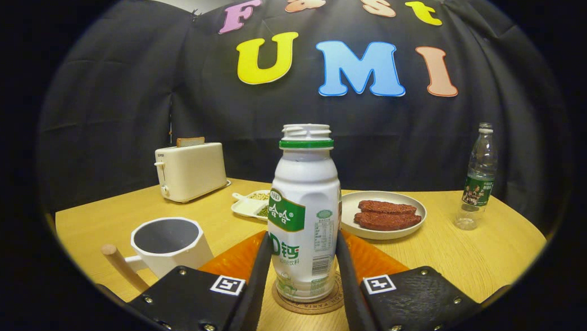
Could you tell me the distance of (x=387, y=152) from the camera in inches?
26.24

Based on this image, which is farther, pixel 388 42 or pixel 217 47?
pixel 217 47

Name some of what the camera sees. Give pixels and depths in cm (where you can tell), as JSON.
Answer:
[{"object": "white cup", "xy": [170, 244], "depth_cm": 15.0}, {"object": "small white dish", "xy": [249, 205], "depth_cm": 41.8}, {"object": "cream toaster", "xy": [189, 170], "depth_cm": 50.6}, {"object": "round cork coaster", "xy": [310, 306]}, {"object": "wooden table", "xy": [465, 258]}, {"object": "clear water bottle", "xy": [477, 177]}]

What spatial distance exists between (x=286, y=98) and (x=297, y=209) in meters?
0.741

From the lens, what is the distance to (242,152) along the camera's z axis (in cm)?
86.1

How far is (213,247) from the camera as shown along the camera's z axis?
0.873 ft

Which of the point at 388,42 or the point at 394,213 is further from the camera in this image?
the point at 388,42

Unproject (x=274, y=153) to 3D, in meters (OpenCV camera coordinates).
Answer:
(-0.085, -0.061, 0.810)

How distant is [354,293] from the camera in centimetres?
6.4

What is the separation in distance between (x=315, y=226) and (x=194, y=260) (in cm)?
10.9

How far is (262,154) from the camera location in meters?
0.832

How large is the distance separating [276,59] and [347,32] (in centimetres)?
38.0

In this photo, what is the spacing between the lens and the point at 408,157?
2.109 ft

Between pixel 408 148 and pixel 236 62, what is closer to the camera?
pixel 408 148

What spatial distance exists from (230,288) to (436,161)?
0.836 metres

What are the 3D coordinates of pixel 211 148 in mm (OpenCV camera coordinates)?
(-291, -65, 605)

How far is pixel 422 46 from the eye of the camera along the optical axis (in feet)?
1.693

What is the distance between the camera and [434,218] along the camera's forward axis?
0.280m
